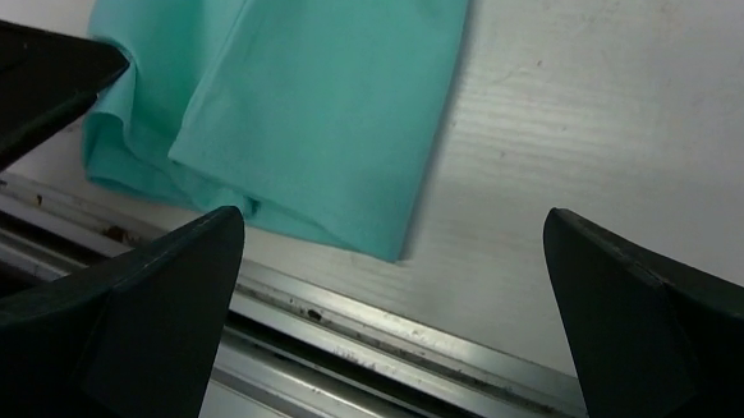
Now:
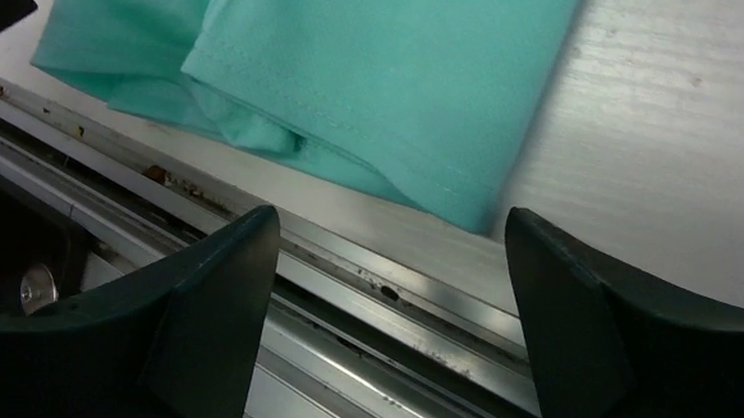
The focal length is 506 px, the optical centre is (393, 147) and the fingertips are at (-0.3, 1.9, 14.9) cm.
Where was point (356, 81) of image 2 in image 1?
[299, 160]
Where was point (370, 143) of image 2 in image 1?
[309, 203]
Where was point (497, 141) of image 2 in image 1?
[400, 198]
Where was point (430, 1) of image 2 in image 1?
[349, 105]
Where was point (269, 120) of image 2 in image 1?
[234, 191]
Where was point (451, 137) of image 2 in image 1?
[367, 197]
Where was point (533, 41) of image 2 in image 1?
[417, 132]
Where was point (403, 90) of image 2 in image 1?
[333, 165]
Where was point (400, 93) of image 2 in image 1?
[331, 168]
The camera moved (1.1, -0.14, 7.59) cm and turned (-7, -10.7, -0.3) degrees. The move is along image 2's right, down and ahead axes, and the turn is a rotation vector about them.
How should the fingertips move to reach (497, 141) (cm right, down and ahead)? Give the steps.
Match in image 1: (400, 198)
Lens distortion: small
With the camera's turn undone = (400, 198) rotated by (7, 10.7, 0.3) degrees = (496, 137)
Shift in y = 137 - 141 = -4 px, too small to triangulate
Estimated depth: about 14.6 cm
Right of the camera = (x - centre x) * depth / focal length = (497 - 393) * 14.6 / 506 = 3.0 cm
Down from the camera = (y - centre y) * depth / focal length = (141 - 147) * 14.6 / 506 = -0.2 cm
Offset = (right, down, depth) - fingertips = (3.0, -0.2, 14.6) - (-0.3, 1.9, 14.9) = (3.3, -2.1, -0.3) cm
If I closed now, would that point be between the fingertips? maybe
